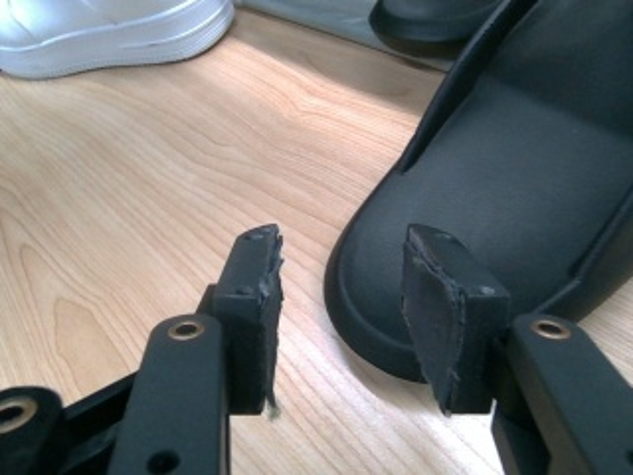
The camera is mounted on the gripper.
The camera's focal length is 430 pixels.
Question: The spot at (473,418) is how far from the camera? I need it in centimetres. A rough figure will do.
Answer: 15

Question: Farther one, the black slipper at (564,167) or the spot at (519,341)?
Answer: black slipper at (564,167)

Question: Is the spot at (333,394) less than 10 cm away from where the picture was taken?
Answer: no

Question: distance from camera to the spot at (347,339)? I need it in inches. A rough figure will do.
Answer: 6

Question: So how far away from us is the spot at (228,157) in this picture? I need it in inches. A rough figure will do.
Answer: 10

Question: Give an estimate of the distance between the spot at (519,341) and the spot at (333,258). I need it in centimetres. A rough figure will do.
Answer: 12

